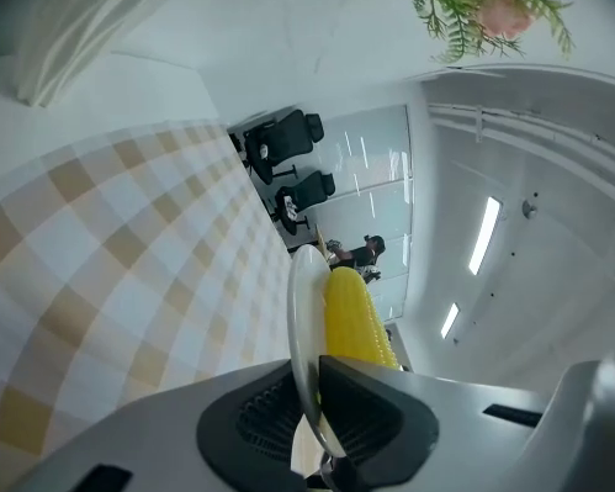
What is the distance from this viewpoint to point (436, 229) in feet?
10.629

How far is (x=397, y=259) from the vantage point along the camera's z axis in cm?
361.4

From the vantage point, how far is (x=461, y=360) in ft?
11.105

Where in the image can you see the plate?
(301, 316)

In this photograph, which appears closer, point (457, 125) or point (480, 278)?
point (457, 125)

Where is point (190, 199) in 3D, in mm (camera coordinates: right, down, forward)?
(-155, -65, 225)

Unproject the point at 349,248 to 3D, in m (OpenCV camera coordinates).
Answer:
(0.760, 0.038, 3.339)

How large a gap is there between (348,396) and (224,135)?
0.492 metres

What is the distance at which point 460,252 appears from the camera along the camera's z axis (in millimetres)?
3026

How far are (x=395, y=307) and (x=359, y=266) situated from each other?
345.5 cm

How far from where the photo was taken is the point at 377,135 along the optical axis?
2304mm

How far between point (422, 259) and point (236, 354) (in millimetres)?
4321

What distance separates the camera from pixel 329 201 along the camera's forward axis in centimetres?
282.5

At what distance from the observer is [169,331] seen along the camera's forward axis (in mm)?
137

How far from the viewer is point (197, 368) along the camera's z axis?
0.486 feet

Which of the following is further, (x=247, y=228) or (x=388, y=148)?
(x=388, y=148)

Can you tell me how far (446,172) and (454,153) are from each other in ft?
1.063

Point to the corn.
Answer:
(354, 318)

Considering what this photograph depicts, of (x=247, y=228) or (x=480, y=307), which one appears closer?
(x=247, y=228)
